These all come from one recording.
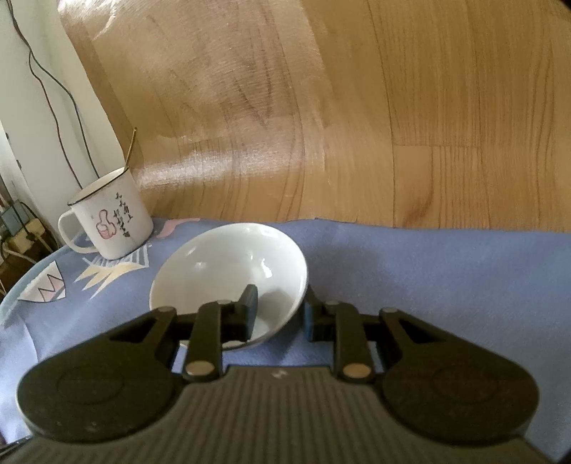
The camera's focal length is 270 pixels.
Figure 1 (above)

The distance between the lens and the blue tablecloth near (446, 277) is 13 cm.
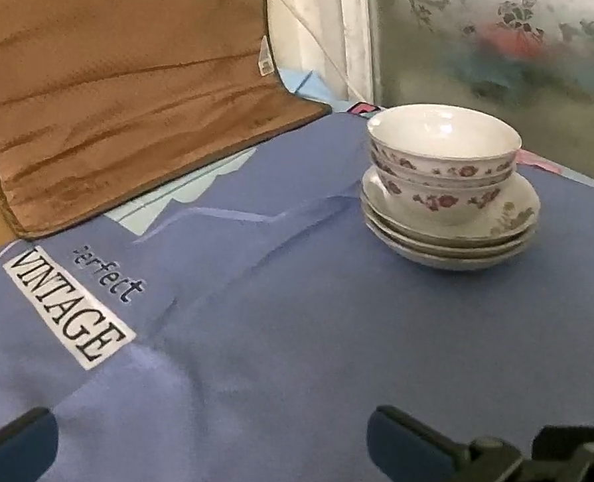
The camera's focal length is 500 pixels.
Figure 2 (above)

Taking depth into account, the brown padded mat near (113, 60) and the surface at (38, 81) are 8 cm apart.
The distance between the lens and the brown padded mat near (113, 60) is 43 cm.
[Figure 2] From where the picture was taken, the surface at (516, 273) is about 27 cm away.
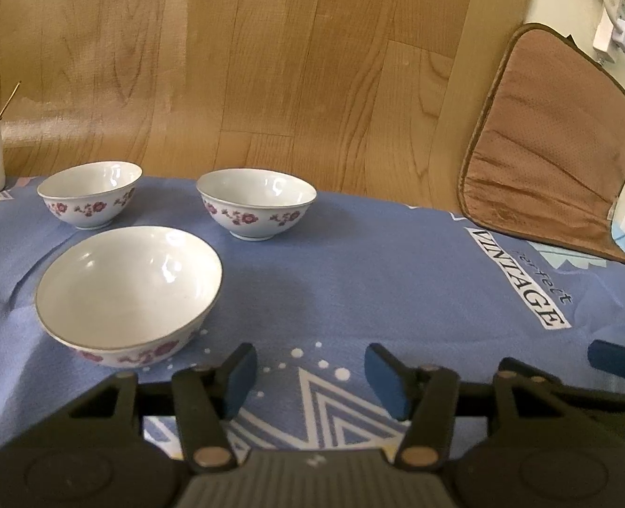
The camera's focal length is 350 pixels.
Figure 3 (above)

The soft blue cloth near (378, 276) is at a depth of 24 cm.
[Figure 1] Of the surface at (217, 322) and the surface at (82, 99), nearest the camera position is the surface at (217, 322).
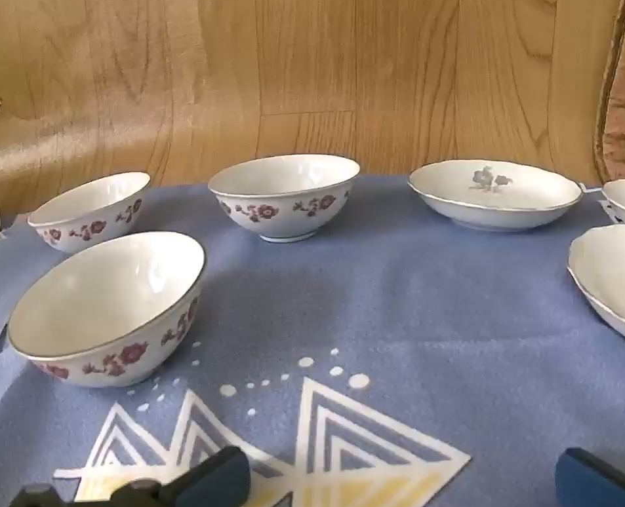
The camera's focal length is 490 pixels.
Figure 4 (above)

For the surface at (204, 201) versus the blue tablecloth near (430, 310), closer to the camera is the blue tablecloth near (430, 310).
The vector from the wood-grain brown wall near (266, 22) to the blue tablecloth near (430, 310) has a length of 31 cm.
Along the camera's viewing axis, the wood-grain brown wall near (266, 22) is 39 cm out.
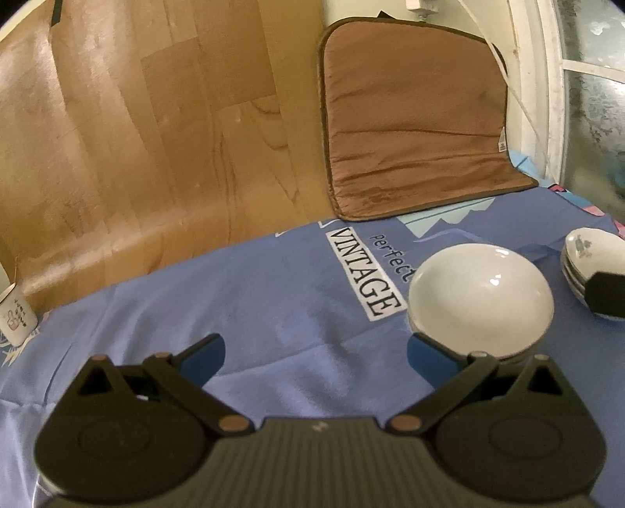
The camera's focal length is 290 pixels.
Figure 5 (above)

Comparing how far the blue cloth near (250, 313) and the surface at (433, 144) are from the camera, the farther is the surface at (433, 144).
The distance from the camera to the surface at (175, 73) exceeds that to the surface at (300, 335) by 7 cm.
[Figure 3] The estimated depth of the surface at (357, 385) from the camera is 15 cm.
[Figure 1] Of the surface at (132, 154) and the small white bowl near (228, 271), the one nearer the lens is the small white bowl near (228, 271).
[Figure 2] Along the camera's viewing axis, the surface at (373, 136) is 26 cm out.
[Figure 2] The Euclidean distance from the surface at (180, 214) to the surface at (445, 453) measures 27 cm.
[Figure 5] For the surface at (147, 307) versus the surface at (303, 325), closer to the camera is the surface at (303, 325).
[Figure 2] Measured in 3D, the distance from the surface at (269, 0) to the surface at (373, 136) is 42 cm.
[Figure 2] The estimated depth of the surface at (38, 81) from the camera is 39 cm.
